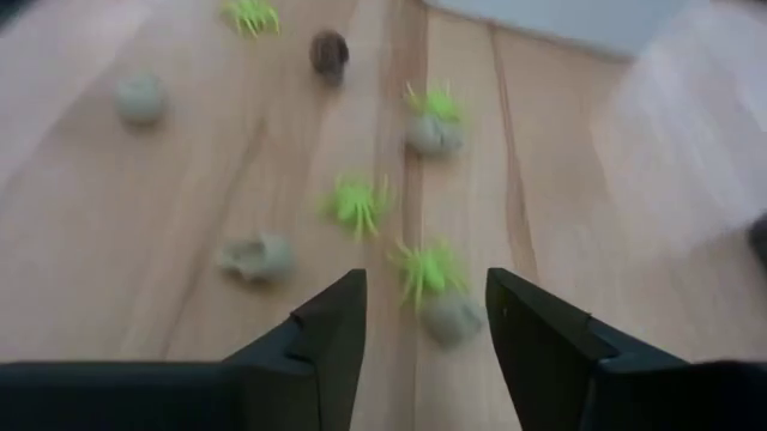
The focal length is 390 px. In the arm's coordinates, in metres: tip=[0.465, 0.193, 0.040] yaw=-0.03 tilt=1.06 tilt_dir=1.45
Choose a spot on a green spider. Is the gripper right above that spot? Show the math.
Green spider: at (428, 272)
Spot straight below the gripper: (405, 322)
Error right in the picture ~ 0.008 m
Error up in the picture ~ 0.019 m
Picture right, in the arm's axes = (cos(yaw), sin(yaw)) = (cos(-0.03), sin(-0.03)) = (1.000, -0.030)
Picture up, in the arm's axes = (-sin(yaw), cos(yaw)) = (0.030, 1.000)
Move = error right * picture right + error up * picture up = 0.008 * (1.000, -0.030) + 0.019 * (0.030, 1.000) = (0.009, 0.019) m
New position = tip + move = (0.465, 0.193) + (0.009, 0.019) = (0.474, 0.212) m
Distance to move = sqrt(0.009**2 + 0.019**2) = 0.021 m
Lined up (within 0.02 m)? 0.021 >= 0.02, so no
